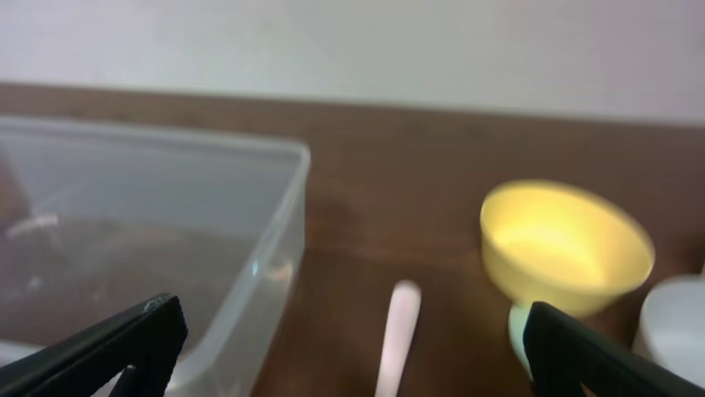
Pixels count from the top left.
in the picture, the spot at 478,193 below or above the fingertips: Above
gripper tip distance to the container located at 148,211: 29.8 centimetres
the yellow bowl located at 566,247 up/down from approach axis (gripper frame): Down 10.5 centimetres
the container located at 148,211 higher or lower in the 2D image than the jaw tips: Higher
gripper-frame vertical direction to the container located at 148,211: Down
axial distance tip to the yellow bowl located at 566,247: 20.5 centimetres
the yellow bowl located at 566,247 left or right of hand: Right
